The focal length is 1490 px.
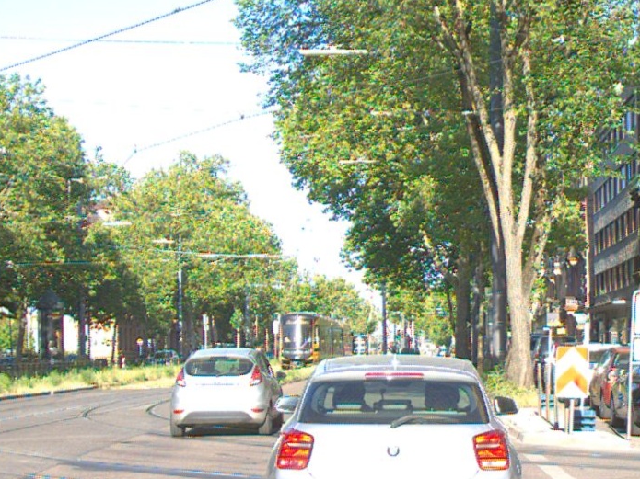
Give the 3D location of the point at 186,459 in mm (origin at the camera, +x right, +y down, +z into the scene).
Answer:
(-1769, 2796, 19951)

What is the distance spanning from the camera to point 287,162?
65.2 meters

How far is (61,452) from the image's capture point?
21246 millimetres

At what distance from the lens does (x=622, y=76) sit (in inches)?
1491

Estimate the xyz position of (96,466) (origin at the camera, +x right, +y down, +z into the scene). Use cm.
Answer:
(-279, 272, 1885)

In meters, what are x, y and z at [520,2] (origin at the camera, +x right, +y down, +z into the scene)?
(4.88, -5.49, 36.12)

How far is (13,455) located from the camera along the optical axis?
69.5 ft

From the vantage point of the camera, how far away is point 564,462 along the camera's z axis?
18.5m

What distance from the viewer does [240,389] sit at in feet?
81.8

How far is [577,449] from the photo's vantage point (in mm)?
20829

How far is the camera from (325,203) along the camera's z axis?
7208cm

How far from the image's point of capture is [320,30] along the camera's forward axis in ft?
122
